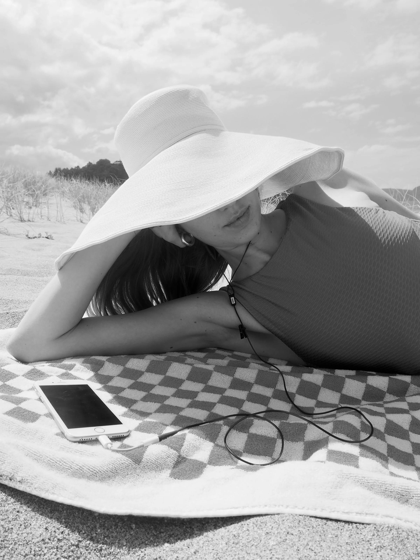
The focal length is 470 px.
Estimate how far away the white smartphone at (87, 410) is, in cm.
55.7
